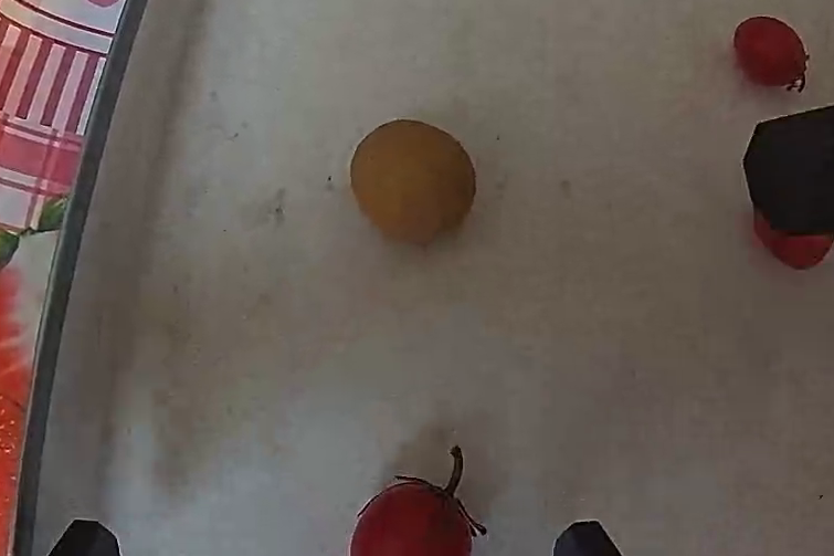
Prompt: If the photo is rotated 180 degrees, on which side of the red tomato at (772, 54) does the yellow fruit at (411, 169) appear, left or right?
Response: Right.

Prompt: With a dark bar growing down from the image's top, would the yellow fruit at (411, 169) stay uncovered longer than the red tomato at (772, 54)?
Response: Yes.

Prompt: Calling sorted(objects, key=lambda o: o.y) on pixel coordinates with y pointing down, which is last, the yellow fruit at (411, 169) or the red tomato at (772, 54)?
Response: The yellow fruit.

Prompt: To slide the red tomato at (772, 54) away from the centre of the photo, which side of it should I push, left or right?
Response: Left.

